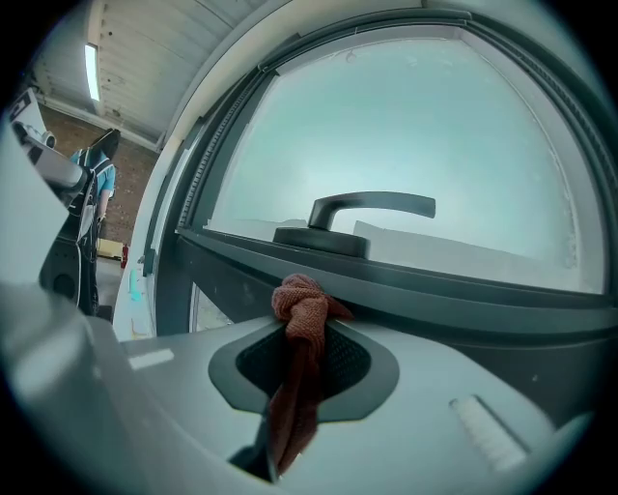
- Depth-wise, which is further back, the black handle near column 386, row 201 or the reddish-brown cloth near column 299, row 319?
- the black handle
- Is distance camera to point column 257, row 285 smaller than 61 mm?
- no
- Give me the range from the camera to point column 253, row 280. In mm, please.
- 148 mm
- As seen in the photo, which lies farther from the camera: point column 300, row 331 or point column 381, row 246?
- point column 381, row 246
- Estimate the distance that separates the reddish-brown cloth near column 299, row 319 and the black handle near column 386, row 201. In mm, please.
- 118 mm
